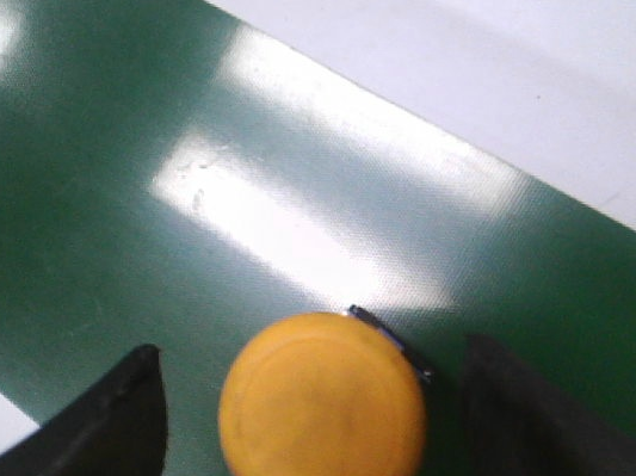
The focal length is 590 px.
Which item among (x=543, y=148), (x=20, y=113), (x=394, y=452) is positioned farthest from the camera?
(x=543, y=148)

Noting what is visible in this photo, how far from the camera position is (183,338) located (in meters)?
0.190

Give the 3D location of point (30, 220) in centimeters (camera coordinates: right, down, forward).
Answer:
(-10.1, -0.6, 20.5)

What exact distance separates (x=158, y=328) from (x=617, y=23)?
0.760 ft

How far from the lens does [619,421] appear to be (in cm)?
16.7

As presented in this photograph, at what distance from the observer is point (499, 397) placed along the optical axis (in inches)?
3.72

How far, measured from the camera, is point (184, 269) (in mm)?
193

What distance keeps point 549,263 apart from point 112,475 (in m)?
0.136

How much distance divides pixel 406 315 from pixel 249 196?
0.064 metres

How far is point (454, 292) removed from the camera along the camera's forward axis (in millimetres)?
179

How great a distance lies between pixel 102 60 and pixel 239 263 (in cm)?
9.2

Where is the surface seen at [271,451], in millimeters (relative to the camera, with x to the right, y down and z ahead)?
(-9, 41, 115)

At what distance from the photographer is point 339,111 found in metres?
0.194

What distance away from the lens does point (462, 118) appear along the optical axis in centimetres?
26.3

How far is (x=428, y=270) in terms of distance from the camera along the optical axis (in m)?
0.181

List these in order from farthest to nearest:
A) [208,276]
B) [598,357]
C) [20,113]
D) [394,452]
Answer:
[20,113] → [208,276] → [598,357] → [394,452]

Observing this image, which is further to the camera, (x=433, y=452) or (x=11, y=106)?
(x=11, y=106)

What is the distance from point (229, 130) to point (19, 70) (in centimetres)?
8.6

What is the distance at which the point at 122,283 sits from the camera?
7.71 inches

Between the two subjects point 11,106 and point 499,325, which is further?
point 11,106

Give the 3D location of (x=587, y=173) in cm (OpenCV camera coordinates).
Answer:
(11.3, -2.7, 25.1)

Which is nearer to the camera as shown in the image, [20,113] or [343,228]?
[343,228]
